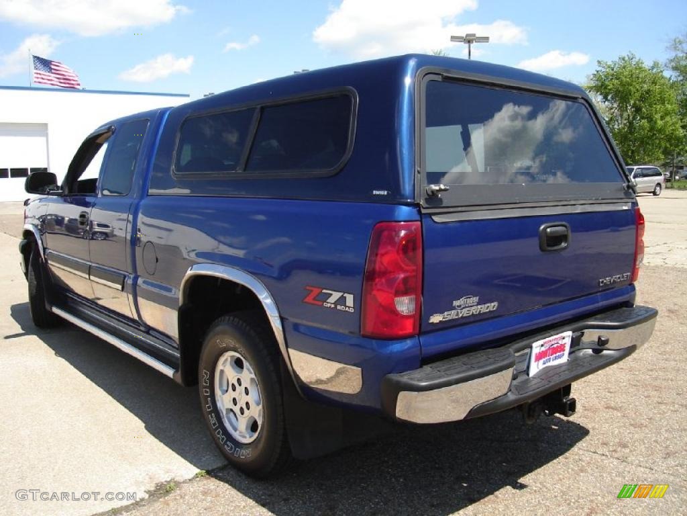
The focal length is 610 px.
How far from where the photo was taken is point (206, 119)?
145 inches

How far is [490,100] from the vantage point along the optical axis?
3043mm

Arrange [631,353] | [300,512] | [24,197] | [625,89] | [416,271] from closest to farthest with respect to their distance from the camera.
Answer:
[416,271] → [300,512] → [631,353] → [24,197] → [625,89]

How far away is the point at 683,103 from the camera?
1817 inches

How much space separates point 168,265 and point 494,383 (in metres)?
2.02

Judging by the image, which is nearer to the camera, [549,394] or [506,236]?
[506,236]

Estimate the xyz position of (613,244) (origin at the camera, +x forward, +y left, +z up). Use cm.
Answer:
(328, -146, 7)

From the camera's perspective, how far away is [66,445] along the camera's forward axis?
3.56 metres

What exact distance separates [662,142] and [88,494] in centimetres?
4093

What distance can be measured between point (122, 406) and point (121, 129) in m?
2.04

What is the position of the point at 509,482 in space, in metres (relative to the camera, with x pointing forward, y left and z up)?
(3.10, -0.85, -1.14)

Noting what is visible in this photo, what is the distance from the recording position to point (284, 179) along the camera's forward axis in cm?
295

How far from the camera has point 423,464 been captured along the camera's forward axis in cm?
330

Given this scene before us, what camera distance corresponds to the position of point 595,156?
11.7 ft

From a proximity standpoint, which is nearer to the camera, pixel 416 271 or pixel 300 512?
pixel 416 271

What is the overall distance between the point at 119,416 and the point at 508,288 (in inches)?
106

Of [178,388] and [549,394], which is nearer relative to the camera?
[549,394]

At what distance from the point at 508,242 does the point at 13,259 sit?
1082 cm

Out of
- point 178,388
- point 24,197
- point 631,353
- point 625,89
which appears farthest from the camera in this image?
point 625,89

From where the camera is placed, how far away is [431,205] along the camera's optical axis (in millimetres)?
2475

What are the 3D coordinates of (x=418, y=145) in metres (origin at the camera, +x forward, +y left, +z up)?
(2.53, -0.31, 0.47)

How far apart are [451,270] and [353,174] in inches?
23.3

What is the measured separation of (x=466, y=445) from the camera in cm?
352
